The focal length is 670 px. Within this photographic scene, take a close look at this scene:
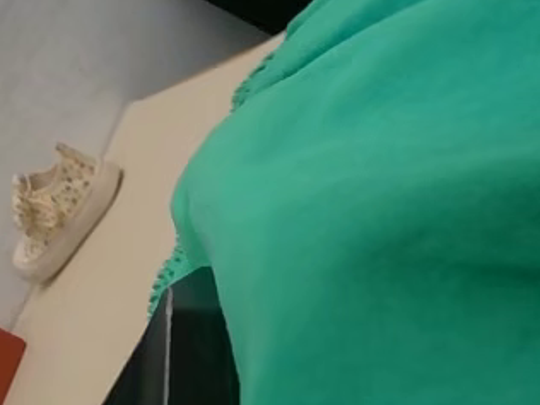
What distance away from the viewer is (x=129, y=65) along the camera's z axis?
0.823m

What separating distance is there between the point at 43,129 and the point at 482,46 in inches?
29.92

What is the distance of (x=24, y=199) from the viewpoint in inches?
26.41

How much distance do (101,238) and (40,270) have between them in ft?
0.312

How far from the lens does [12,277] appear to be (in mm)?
741

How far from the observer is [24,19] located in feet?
2.525

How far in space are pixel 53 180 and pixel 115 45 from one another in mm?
233

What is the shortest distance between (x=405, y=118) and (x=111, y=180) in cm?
62.0

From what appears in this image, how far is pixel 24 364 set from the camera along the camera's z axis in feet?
2.053

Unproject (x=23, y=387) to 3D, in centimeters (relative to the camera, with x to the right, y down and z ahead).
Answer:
(-23.0, 17.2, 59.4)

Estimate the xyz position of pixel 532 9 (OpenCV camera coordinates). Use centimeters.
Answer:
(2.5, -1.8, 7.0)

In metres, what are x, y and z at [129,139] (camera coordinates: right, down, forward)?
(-0.161, -0.071, 0.758)

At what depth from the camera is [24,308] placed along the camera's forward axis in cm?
74.1

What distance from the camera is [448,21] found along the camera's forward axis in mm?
72

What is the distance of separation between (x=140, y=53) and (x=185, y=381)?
31.80 inches

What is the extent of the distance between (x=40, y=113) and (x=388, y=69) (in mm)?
757

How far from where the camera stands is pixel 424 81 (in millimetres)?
71

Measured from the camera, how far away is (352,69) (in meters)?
0.078
